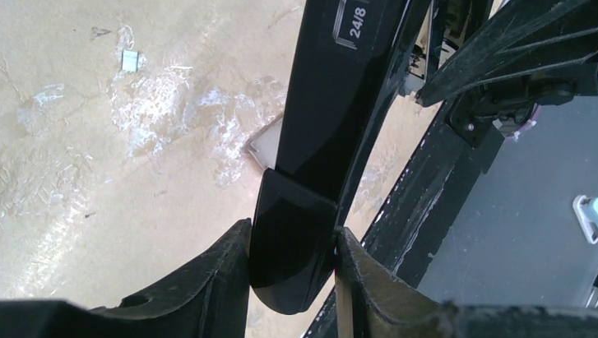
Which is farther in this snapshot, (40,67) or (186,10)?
(186,10)

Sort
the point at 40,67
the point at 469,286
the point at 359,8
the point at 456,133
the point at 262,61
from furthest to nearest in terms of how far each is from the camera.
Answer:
the point at 469,286 > the point at 456,133 > the point at 262,61 > the point at 40,67 > the point at 359,8

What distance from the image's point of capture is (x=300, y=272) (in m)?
0.124

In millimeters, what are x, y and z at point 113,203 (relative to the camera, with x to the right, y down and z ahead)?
(-166, 31, 324)

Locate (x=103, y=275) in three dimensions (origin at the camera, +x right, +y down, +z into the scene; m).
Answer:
(-0.178, 0.097, 0.325)

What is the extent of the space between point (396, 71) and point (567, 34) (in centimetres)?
9.5

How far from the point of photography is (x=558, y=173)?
1.878 feet

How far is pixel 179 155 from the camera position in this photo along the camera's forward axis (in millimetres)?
343

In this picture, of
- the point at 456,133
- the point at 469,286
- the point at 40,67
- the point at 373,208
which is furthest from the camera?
the point at 469,286

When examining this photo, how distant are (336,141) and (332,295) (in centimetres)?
35.6

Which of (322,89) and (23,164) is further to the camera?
(23,164)

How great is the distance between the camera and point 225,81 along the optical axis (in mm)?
354

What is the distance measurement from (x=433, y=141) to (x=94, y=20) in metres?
0.396

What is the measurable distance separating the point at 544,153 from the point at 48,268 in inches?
26.41

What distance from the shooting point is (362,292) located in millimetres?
79

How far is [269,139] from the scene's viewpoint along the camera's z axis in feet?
1.225

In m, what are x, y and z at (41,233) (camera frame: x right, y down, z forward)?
(-0.217, 0.054, 0.304)

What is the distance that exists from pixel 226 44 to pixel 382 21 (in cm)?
29.2

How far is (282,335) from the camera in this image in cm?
40.2

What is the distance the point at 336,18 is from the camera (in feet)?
0.298

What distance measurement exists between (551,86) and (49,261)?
0.529m

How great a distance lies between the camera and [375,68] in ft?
0.309

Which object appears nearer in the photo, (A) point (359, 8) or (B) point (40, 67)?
(A) point (359, 8)
